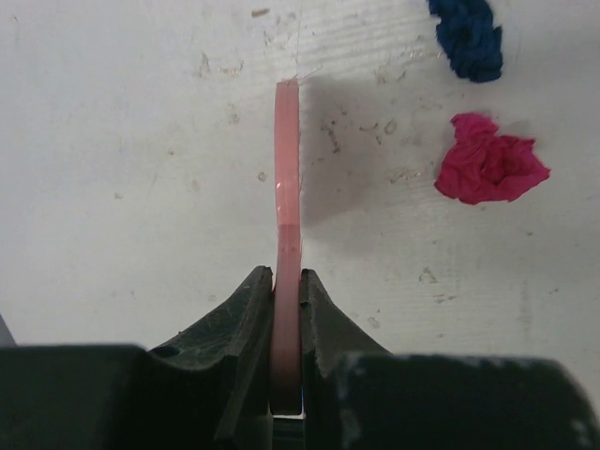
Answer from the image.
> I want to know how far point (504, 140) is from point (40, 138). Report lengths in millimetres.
365 millimetres
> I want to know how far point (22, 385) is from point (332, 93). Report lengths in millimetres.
262 millimetres
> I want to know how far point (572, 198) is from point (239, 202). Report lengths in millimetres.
228 millimetres
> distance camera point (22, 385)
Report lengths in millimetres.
31 millimetres
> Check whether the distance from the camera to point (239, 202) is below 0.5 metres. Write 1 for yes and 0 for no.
1
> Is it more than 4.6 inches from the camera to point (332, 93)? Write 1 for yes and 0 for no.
1
